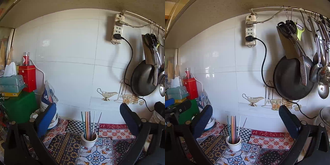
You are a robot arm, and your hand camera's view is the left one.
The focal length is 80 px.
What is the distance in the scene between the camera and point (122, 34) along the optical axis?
350 mm

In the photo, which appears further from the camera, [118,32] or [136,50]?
[136,50]

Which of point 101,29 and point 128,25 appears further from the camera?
point 101,29

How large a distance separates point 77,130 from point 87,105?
0.213 metres

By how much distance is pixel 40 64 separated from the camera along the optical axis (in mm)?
495

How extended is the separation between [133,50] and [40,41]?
626 millimetres

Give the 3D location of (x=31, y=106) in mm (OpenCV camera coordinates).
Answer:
(-379, 178, 465)

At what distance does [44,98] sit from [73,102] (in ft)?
0.646

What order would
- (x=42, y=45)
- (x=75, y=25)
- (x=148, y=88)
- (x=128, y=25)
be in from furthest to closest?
1. (x=42, y=45)
2. (x=75, y=25)
3. (x=148, y=88)
4. (x=128, y=25)

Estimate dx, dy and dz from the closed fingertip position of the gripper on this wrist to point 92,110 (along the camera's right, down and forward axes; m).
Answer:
(0.055, 0.158, 0.384)

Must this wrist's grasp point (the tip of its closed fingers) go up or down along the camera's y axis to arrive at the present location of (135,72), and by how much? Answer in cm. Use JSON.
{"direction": "up", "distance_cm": 9.0}

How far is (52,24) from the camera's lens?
405 millimetres

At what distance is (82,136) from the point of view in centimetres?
36.4

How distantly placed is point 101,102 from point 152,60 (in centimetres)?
40.8

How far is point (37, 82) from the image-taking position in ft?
1.760

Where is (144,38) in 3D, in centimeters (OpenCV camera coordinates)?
(33.2, -24.0, 26.9)

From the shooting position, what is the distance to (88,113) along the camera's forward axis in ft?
1.428

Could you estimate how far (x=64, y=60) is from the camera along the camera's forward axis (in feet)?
1.499

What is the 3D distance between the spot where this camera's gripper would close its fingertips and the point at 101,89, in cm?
35.0

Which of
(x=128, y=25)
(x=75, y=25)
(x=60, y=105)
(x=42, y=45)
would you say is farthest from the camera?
(x=60, y=105)

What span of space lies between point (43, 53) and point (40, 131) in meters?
0.525

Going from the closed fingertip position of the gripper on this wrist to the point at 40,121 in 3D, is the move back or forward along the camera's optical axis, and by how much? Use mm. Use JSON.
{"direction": "back", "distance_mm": 57}

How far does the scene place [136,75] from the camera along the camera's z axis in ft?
1.134

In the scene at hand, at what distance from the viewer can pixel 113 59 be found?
0.404 metres

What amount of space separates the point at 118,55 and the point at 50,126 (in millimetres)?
603

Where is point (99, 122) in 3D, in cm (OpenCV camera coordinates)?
(12.5, 31.1, 53.4)
